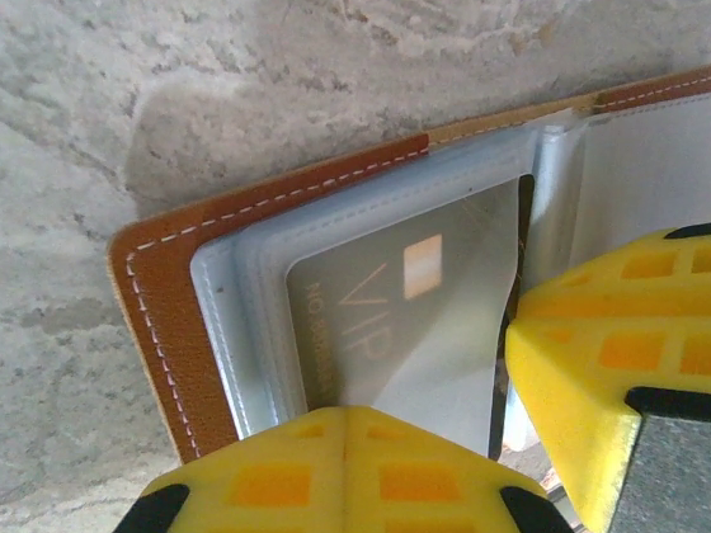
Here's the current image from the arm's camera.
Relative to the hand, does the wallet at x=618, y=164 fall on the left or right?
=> right
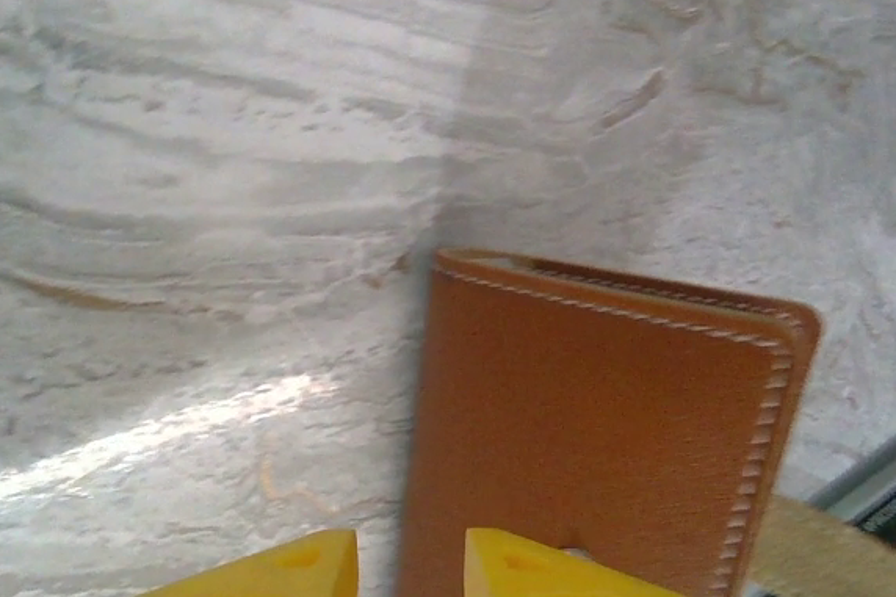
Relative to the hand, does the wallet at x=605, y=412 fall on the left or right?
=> right
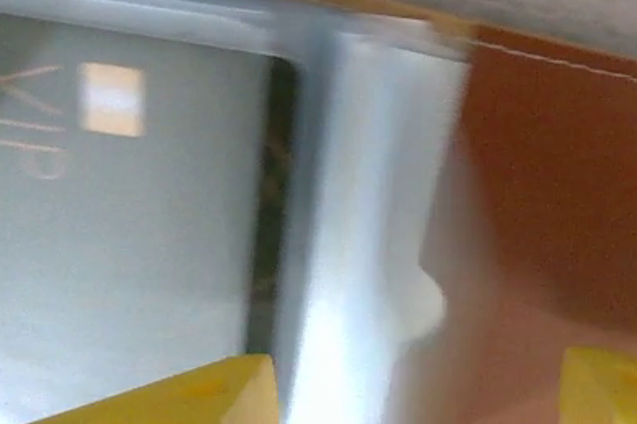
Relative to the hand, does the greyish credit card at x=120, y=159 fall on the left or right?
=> left
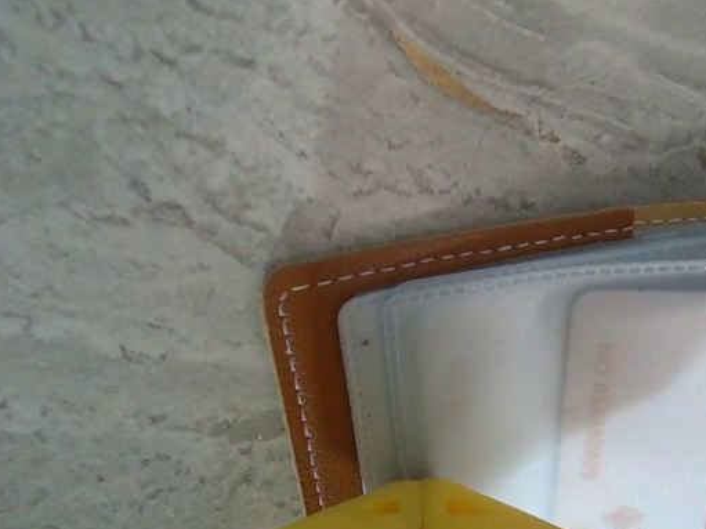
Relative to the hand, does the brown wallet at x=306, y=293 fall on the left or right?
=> left
